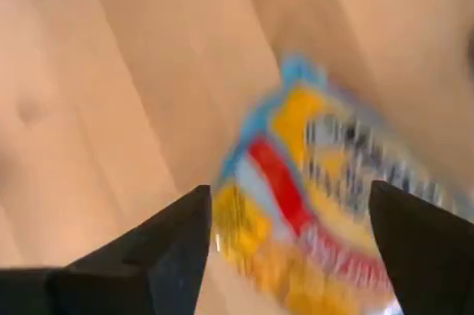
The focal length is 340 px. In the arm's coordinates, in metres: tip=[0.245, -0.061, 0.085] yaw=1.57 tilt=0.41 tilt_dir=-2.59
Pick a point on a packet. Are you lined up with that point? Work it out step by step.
Packet: at (318, 146)
Where the gripper would land: (303, 184)
Error right in the image: about 0.007 m
Error up in the image: about 0.019 m
Image right, in the arm's axes = (cos(yaw), sin(yaw)) = (cos(1.57), sin(1.57)) = (0.001, 1.000)
Image up, in the arm's axes = (-sin(yaw), cos(yaw)) = (-1.000, 0.001)
Move = error right * image right + error up * image up = 0.007 * (0.001, 1.000) + 0.019 * (-1.000, 0.001) = (-0.019, 0.007) m
Goal = tip + move = (0.245, -0.061) + (-0.019, 0.007) = (0.226, -0.054) m
Length of the move = sqrt((-0.019)^2 + 0.007^2) = 0.02025 m
Lined up (within 0.02 m)? 0.02025 >= 0.02, so no
